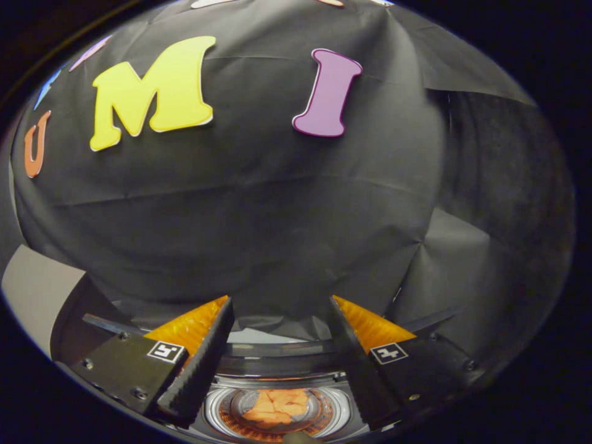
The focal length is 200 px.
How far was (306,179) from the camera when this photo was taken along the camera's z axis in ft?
1.58

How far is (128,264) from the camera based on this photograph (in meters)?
0.50

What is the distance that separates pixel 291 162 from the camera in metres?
0.45

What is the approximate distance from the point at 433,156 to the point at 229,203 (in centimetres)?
56.7

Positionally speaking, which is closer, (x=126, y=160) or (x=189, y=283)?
(x=126, y=160)

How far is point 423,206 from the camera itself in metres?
0.48

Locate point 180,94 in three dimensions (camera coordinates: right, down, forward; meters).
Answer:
(-0.233, -0.309, 0.271)

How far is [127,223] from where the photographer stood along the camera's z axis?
16.04 inches

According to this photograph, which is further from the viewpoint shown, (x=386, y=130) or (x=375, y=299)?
(x=375, y=299)

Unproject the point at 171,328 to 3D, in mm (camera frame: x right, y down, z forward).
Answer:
(-72, 73, 83)

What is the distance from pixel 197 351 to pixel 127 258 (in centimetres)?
66.3

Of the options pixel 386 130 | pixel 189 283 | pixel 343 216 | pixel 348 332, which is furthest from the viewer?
pixel 189 283

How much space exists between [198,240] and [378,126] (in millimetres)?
593

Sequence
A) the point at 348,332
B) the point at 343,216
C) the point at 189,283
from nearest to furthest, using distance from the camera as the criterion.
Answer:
1. the point at 348,332
2. the point at 343,216
3. the point at 189,283

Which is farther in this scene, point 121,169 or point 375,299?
point 375,299

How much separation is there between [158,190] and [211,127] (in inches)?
8.34

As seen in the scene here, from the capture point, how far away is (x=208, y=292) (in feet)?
2.21

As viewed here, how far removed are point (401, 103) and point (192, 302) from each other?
108.2cm

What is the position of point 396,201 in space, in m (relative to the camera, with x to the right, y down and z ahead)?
(0.274, -0.063, 0.491)

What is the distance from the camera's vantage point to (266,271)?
2.154 ft

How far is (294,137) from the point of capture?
0.41 metres

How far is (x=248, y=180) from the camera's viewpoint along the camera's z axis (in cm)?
44.7

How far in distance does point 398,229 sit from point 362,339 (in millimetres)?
508
